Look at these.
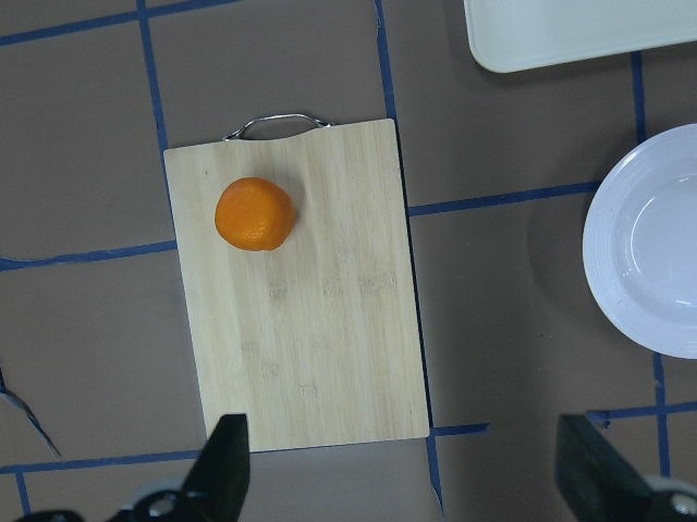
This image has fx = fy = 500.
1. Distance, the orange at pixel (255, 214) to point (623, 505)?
387 mm
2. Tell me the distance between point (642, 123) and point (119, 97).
536 mm
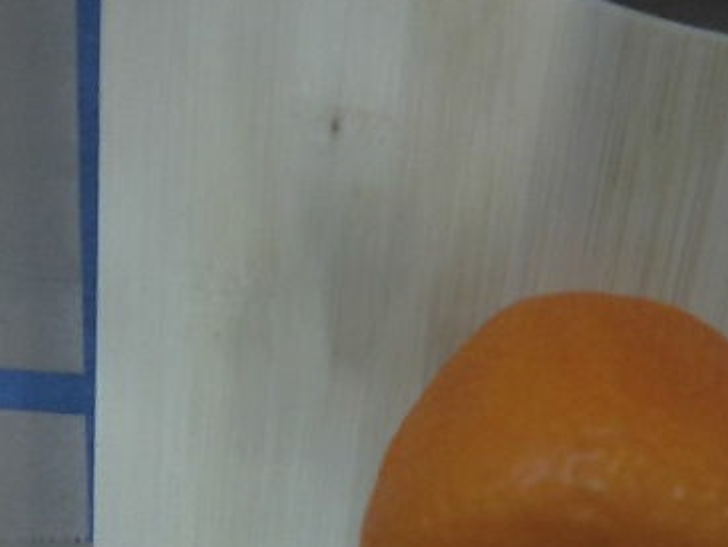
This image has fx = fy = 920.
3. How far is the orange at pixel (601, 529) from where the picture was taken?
111 mm
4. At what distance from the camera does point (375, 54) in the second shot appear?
152 mm
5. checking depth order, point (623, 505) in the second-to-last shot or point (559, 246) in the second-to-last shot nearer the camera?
point (623, 505) in the second-to-last shot
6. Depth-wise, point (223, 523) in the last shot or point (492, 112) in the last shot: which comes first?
point (492, 112) in the last shot
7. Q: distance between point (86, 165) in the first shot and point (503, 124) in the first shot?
442 mm
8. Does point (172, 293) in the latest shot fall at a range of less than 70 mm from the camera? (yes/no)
no
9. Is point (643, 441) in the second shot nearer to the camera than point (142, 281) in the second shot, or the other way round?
point (643, 441) in the second shot
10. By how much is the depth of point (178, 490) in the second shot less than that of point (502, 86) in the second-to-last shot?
320 mm
